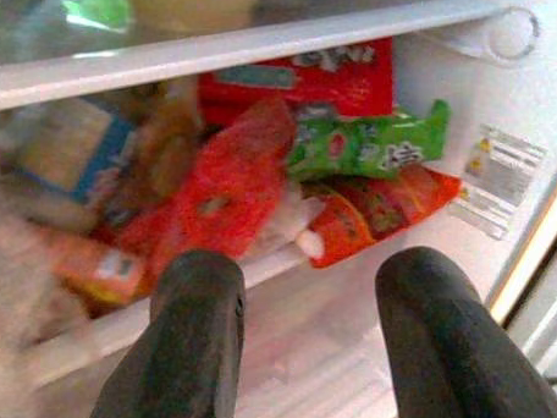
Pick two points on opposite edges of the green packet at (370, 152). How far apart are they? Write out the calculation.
Real span ≈ 4.9 cm
Edges: (366, 118), (373, 177)
Apparent span = √((373 − 366)² + (177 − 118)²) = 59 px
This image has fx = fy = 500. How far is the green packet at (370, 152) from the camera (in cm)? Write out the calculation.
Distance from the camera = focal length × real span / apparent span = 500 × 4.9 / 59 = 41.5 cm
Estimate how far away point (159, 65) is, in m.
0.193
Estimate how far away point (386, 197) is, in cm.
41.7
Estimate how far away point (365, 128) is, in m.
0.395
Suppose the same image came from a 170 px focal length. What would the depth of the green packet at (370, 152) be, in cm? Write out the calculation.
Distance from the camera = focal length × real span / apparent span = 170 × 4.9 / 59 = 14.1 cm
